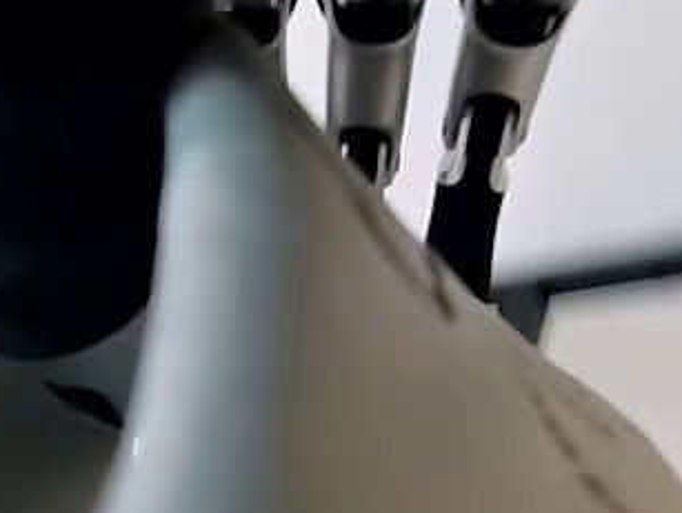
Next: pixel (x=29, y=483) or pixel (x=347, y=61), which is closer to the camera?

Pixel (x=29, y=483) sits closer.

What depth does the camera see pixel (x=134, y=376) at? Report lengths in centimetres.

Approximately 6.6 centimeters.

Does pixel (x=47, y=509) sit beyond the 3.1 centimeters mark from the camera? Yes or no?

yes

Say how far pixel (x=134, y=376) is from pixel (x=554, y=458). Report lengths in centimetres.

They're about 4.2 centimeters apart.

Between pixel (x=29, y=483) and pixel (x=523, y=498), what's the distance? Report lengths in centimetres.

That's roughly 4.6 centimeters.

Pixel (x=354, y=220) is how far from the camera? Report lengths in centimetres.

6.6 centimeters.

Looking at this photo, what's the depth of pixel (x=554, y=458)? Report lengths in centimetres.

Around 7.3 centimeters.

